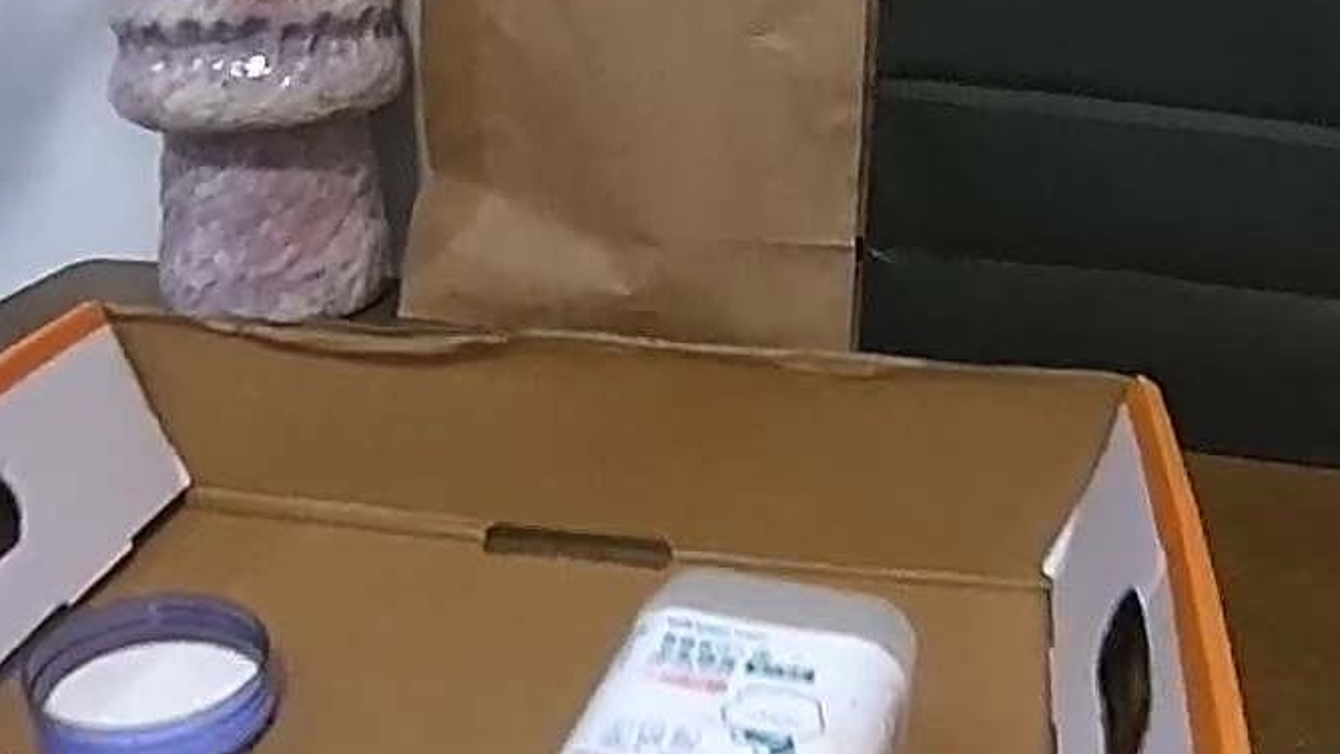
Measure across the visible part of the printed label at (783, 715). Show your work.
True span ≈ 6.2 cm
Opposite edges: (612, 669), (883, 743)
Span in the image = √((883 - 612)² + (743 - 669)²) = 281 px
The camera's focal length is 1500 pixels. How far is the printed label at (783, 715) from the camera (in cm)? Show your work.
Distance = focal length × true span / span in the image = 1500 × 6.2 / 281 = 33.1 cm
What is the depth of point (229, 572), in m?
0.446
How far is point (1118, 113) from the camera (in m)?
0.530
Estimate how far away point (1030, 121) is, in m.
0.538
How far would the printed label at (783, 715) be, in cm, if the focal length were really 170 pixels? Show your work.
Distance = focal length × true span / span in the image = 170 × 6.2 / 281 = 3.8 cm
